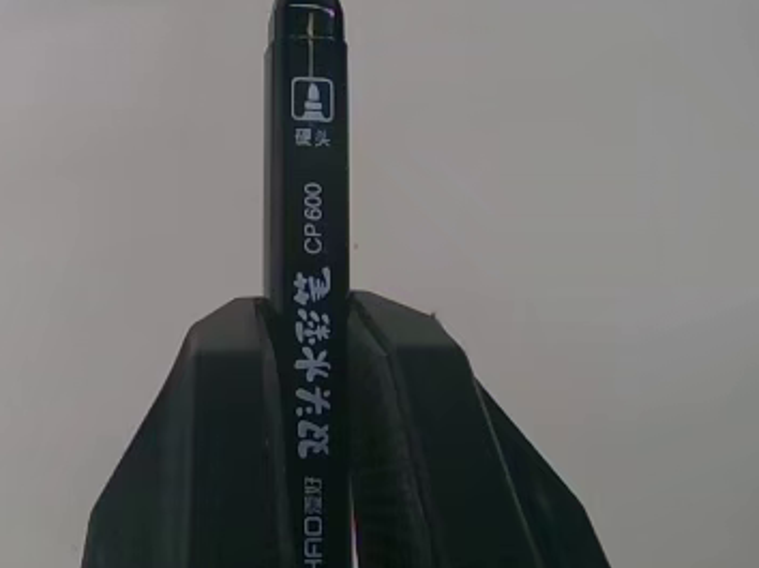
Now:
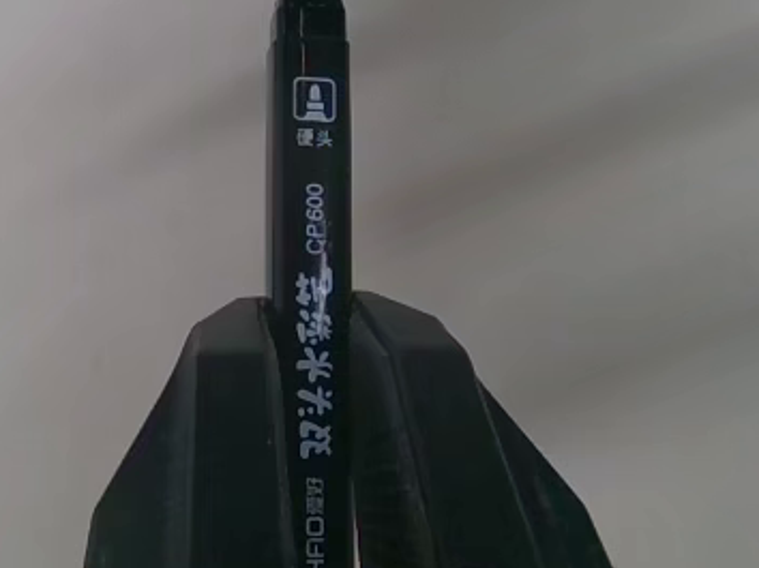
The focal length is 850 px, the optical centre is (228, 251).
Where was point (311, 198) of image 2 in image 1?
moved
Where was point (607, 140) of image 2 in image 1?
[556, 13]
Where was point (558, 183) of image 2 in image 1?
[507, 38]
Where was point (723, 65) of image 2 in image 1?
out of view
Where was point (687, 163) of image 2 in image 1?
[610, 44]
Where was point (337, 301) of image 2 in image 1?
on the gripper
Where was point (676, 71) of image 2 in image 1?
out of view
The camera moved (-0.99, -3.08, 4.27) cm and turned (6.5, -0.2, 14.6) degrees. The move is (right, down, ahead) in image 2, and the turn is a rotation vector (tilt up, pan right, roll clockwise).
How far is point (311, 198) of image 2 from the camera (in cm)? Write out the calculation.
Match in image 1: it moved, so can't triangulate
Depth by eye ~ 9.6 cm
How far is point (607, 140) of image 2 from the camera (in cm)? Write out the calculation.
Match in image 1: (556, 13)
Lens distortion: small
Without the rotation = (556, 13) rotated by (-6.5, 0.2, -14.6) degrees = (493, 41)
Shift in x = 493 - 607 = -114 px
Pixels from centre = 493 - 228 = 265 px
Depth = (focal length * move right - pixels from centre * move ahead) / shift = (850 * (-0.99) - 265 * 4.27) / (-114) = (-841.5 - 1131.55) / (-114) = -1973.05 / (-114) = 17.3 cm
